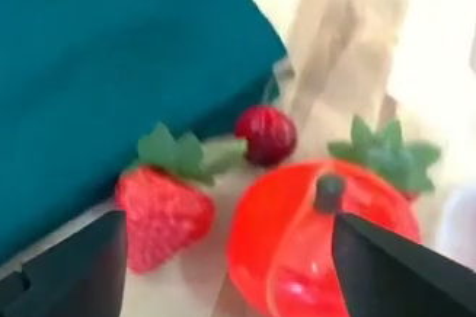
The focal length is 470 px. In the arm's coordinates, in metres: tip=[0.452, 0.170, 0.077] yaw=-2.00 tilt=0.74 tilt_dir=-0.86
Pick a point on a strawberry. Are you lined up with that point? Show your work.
Strawberry: pixel (160, 217)
Going straight down, the gripper lands at: (181, 247)
Gap right in the image ≈ -0.006 m
Gap up in the image ≈ 0.008 m
Image right, in the arm's axes = (cos(yaw), sin(yaw)) = (cos(-2.00), sin(-2.00)) = (-0.416, -0.909)
Image up, in the arm's axes = (-sin(yaw), cos(yaw)) = (0.909, -0.416)
Move = gap right · image right + gap up · image up = -0.006 · (-0.416, -0.909) + 0.008 · (0.909, -0.416) = (0.010, 0.002) m
Target = tip + move = (0.452, 0.170) + (0.010, 0.002) = (0.462, 0.172) m
Length of the move = √(0.010² + 0.002²) = 0.010 m
Lined up (within 0.02 m)? 0.010 < 0.02, so yes
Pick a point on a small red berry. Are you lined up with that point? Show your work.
Small red berry: pixel (268, 133)
Going straight down, the gripper lands at: (181, 247)
Gap right in the image ≈ 0.035 m
Gap up in the image ≈ 0.042 m
Image right, in the arm's axes = (cos(yaw), sin(yaw)) = (cos(-2.00), sin(-2.00)) = (-0.416, -0.909)
Image up, in the arm's axes = (-sin(yaw), cos(yaw)) = (0.909, -0.416)
Move = gap right · image right + gap up · image up = 0.035 · (-0.416, -0.909) + 0.042 · (0.909, -0.416) = (0.024, -0.049) m
Target = tip + move = (0.452, 0.170) + (0.024, -0.049) = (0.476, 0.121) m
Length of the move = √(0.024² + (-0.049)²) = 0.055 m
Lined up (within 0.02 m)? 0.055 ≥ 0.02, so no
